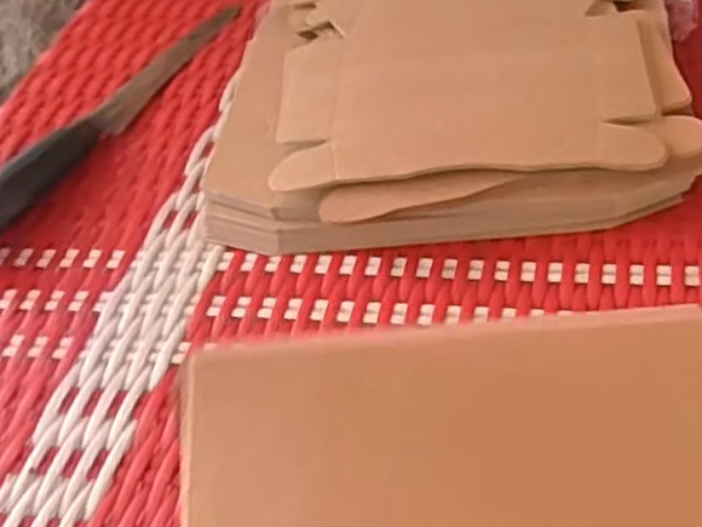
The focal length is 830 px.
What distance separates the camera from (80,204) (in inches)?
19.59

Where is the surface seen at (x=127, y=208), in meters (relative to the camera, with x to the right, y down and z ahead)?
(-0.118, -0.032, 0.490)

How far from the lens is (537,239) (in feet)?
1.360

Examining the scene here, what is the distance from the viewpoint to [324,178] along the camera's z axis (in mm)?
428

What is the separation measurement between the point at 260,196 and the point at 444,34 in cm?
14.6

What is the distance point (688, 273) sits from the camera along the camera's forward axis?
0.376m

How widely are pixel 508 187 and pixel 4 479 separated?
0.256 meters

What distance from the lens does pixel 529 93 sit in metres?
0.431

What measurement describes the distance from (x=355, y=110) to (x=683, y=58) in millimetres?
201

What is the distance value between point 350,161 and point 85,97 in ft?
0.751

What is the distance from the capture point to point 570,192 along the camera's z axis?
402 millimetres

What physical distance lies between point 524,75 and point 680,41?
119 millimetres

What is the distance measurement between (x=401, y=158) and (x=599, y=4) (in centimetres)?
16.5

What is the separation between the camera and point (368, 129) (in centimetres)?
44.2

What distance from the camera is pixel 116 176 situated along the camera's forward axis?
0.507 m

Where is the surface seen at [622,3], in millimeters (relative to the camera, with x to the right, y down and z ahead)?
(166, -159, 477)

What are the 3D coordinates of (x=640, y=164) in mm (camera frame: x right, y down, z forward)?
(143, -49, 386)

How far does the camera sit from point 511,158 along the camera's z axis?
0.406 metres
